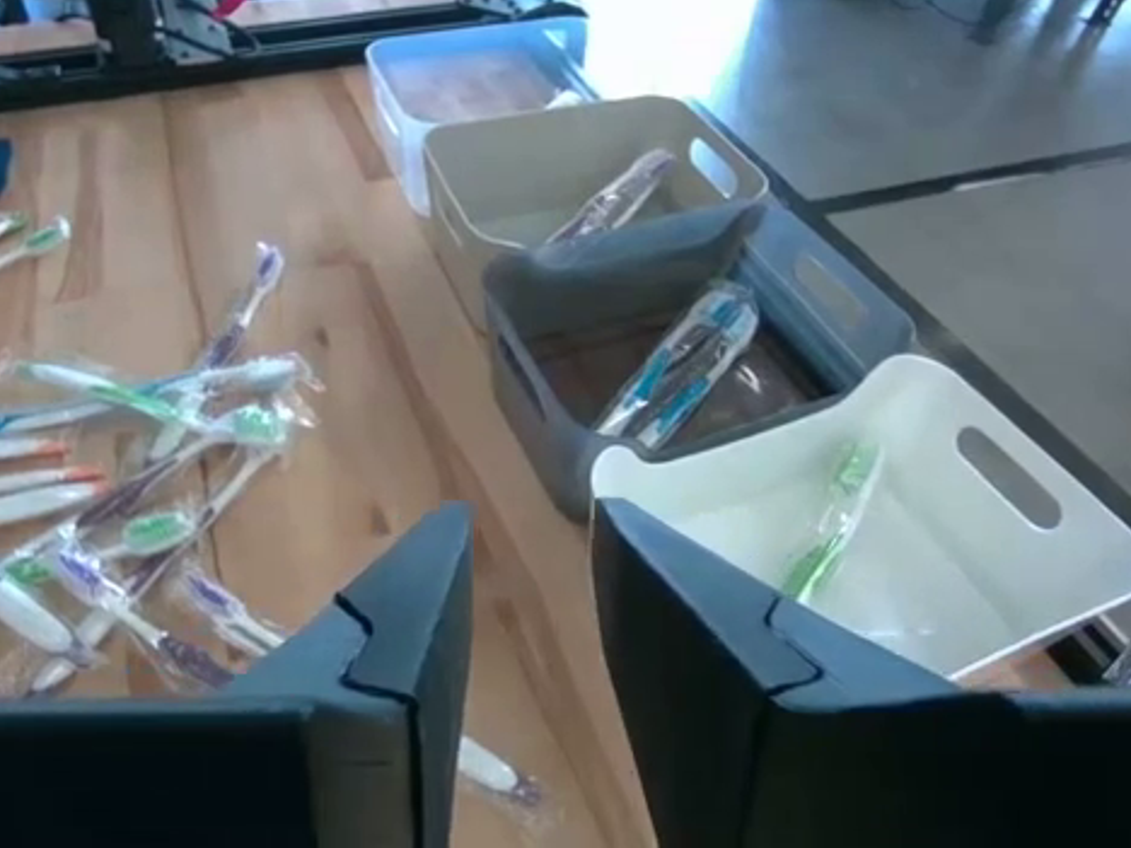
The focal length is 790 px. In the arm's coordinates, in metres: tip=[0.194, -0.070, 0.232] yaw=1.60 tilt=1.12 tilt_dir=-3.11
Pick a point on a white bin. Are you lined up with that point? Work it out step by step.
White bin: pixel (975, 573)
Going straight down, the gripper lands: below the picture
Offset right in the picture ≈ 0.231 m
Offset up in the picture ≈ 0.141 m
Picture right, in the arm's axes = (cos(yaw), sin(yaw)) = (cos(1.60), sin(1.60)) = (-0.029, 1.000)
Picture up, in the arm's axes = (-sin(yaw), cos(yaw)) = (-1.000, -0.029)
Move = offset right × picture right + offset up × picture up = 0.231 × (-0.029, 1.000) + 0.141 × (-1.000, -0.029) = (-0.148, 0.227) m
New position = tip + move = (0.194, -0.070) + (-0.148, 0.227) = (0.046, 0.157) m
Length of the move = √((-0.148)² + 0.227²) = 0.271 m
Lined up (within 0.02 m)? 0.271 ≥ 0.02, so no
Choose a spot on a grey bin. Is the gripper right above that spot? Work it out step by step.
Grey bin: pixel (588, 295)
Going straight down, the gripper lands: below the picture
Offset right in the picture ≈ 0.055 m
Offset up in the picture ≈ 0.310 m
Picture right, in the arm's axes = (cos(yaw), sin(yaw)) = (cos(1.60), sin(1.60)) = (-0.029, 1.000)
Picture up, in the arm's axes = (-sin(yaw), cos(yaw)) = (-1.000, -0.029)
Move = offset right × picture right + offset up × picture up = 0.055 × (-0.029, 1.000) + 0.310 × (-1.000, -0.029) = (-0.312, 0.046) m
New position = tip + move = (0.194, -0.070) + (-0.312, 0.046) = (-0.118, -0.024) m
Length of the move = √((-0.312)² + 0.046²) = 0.315 m
Lined up (within 0.02 m)? 0.315 ≥ 0.02, so no
